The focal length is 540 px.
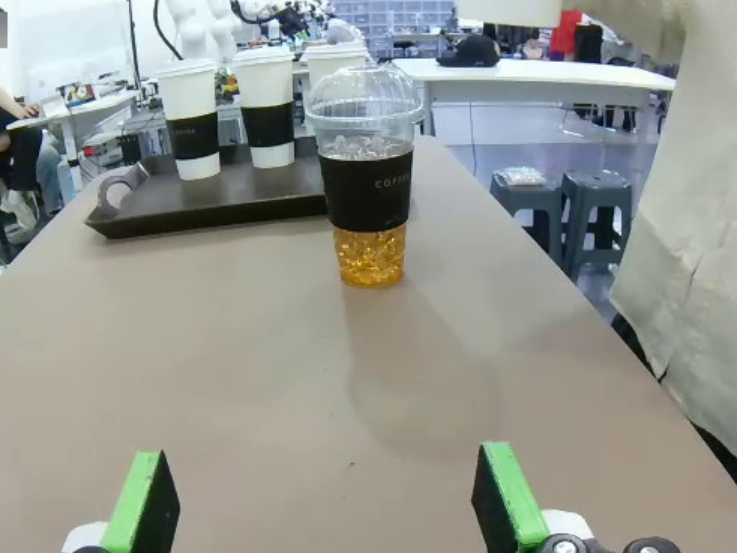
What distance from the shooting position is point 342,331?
404 mm

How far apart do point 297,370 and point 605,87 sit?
6.232 ft

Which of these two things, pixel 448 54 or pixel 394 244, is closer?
pixel 394 244

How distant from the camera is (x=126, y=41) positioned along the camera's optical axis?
2.292 m

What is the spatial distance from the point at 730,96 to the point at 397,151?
0.253m

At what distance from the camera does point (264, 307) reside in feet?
1.444

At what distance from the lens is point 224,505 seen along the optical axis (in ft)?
0.849

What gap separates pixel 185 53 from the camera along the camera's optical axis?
2.204 meters

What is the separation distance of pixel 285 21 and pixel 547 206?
4.787ft

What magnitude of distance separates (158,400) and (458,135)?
14.060 feet

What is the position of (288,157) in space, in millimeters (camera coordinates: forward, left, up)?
(792, 118, 177)

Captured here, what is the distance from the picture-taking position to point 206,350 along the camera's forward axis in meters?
0.387

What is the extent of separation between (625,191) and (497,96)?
0.747 m

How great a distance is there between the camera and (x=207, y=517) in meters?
0.251

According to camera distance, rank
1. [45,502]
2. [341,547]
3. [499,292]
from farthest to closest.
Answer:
[499,292] > [45,502] > [341,547]

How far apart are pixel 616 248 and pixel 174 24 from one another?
221.7 cm

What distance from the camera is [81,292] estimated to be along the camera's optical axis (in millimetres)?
482

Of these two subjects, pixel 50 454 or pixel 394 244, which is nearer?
pixel 50 454

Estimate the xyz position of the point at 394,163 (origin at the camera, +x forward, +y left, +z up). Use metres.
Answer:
(0.403, -0.019, 0.085)

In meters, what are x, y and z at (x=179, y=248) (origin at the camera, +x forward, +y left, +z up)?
(0.557, 0.201, 0.030)

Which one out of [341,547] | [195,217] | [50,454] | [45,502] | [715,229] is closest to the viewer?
[341,547]

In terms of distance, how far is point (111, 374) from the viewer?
1.193 ft
